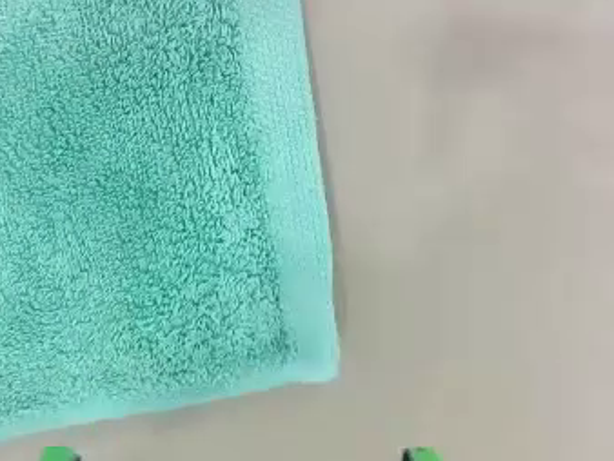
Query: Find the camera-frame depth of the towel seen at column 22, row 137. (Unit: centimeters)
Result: 18.2
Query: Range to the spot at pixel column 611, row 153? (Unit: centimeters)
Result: 21.7
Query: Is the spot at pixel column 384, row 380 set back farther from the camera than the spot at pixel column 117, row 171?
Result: yes
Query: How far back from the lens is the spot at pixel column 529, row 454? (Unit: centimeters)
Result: 26.1
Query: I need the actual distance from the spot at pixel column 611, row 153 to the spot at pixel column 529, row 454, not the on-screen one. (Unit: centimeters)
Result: 13.1
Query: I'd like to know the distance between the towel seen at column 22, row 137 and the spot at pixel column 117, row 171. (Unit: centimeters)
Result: 3.1
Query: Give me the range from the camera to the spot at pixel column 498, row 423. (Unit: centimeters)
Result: 25.1
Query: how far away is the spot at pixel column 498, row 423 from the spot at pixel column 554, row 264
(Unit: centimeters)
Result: 7.0
